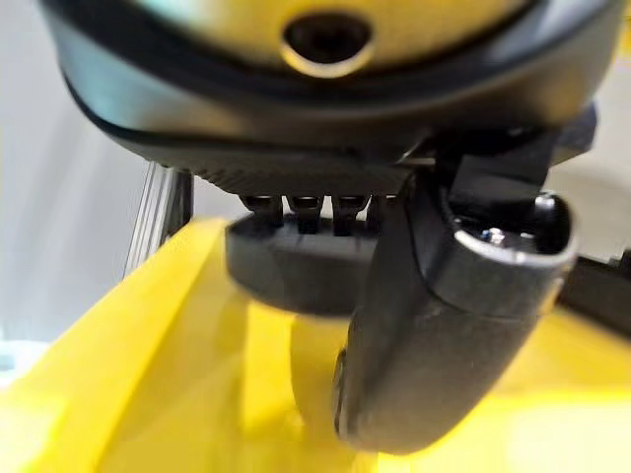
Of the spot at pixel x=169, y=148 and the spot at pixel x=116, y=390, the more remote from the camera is the spot at pixel x=116, y=390.
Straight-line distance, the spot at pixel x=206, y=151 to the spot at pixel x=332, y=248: 81 mm.
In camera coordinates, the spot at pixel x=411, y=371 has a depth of 70 mm.
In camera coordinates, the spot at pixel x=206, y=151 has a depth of 63 mm.
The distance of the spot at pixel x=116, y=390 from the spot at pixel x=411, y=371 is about 127 mm.
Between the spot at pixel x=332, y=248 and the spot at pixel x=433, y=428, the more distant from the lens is the spot at pixel x=332, y=248.
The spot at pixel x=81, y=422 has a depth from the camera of 111 mm.
